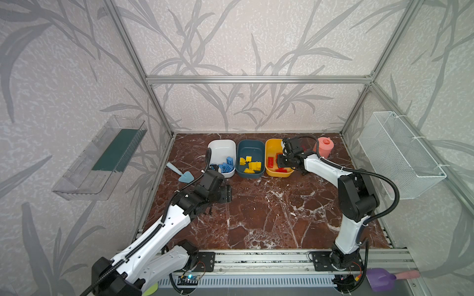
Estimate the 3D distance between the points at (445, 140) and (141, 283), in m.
1.031
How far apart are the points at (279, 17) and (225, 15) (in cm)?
22.7
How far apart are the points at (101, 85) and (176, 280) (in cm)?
81.3
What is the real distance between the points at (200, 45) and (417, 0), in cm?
89.6
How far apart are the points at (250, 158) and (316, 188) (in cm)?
39.6
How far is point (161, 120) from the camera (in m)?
1.134
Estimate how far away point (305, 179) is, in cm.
100.2
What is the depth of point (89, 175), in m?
0.646
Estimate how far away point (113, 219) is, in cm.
76.6
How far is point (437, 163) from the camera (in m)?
0.621
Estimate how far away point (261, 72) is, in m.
0.961
